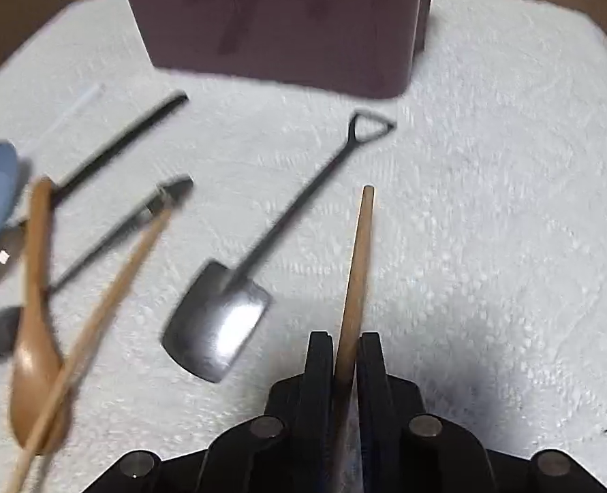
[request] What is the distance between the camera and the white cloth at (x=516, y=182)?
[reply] 17.5 centimetres
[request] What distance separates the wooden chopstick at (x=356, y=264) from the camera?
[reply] 16.0 centimetres
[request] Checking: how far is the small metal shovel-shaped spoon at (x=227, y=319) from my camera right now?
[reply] 15.3 centimetres
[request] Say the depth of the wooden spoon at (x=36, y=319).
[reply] 15.3 centimetres
